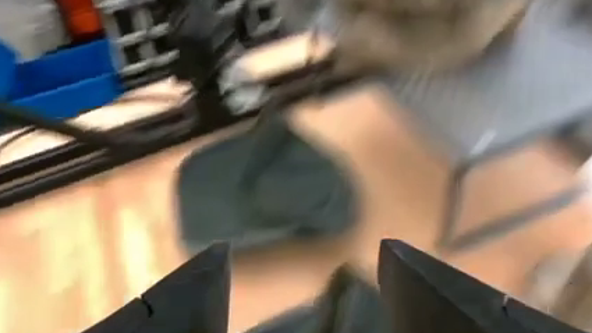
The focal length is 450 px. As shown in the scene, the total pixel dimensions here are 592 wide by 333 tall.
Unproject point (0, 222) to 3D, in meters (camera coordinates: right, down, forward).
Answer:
(-0.400, 0.075, 0.570)

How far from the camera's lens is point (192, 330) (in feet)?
0.220

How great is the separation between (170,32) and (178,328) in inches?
21.76

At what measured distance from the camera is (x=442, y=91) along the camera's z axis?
450 mm

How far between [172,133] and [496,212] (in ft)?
1.419

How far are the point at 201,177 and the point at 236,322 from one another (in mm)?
192

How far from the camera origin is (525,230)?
0.486m

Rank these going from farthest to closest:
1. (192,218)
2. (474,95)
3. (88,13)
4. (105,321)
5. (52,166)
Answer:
(88,13) → (52,166) → (192,218) → (474,95) → (105,321)

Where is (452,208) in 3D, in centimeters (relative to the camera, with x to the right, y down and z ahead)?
(14.5, 4.0, 43.1)

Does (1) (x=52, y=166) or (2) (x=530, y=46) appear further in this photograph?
(1) (x=52, y=166)

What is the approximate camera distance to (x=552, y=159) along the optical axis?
1.824 ft

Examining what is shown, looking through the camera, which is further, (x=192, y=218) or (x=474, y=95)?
(x=192, y=218)

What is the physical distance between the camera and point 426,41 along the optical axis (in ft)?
1.563

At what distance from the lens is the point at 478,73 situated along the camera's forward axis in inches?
18.31

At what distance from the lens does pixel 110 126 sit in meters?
0.686

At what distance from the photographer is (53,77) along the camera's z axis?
7.567 feet

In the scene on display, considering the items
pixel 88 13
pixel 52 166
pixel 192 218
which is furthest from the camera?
pixel 88 13

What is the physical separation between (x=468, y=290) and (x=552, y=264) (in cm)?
42.0

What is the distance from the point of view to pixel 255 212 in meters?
0.515

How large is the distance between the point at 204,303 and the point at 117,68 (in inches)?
93.39

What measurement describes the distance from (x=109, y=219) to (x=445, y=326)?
1.799ft

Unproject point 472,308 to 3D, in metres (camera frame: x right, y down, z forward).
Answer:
(0.027, 0.022, 0.071)

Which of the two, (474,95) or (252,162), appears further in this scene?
(252,162)
